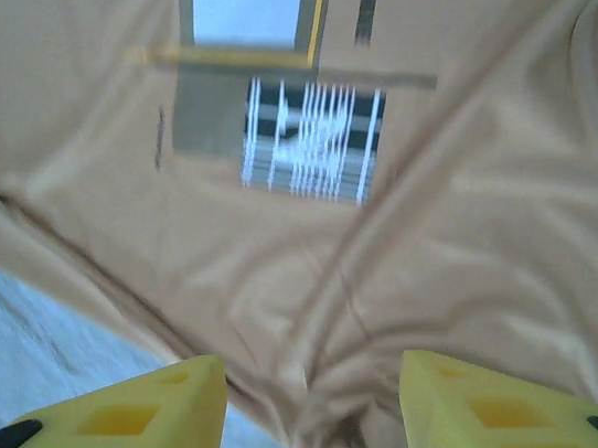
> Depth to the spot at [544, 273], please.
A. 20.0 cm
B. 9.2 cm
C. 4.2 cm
A. 20.0 cm
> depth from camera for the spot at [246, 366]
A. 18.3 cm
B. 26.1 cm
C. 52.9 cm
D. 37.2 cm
B. 26.1 cm
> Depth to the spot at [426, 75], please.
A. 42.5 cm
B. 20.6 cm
B. 20.6 cm
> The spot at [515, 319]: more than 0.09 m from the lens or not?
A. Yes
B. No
A. Yes
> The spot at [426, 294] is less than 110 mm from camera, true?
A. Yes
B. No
B. No
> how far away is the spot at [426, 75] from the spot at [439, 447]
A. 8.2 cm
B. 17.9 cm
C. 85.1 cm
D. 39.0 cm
B. 17.9 cm
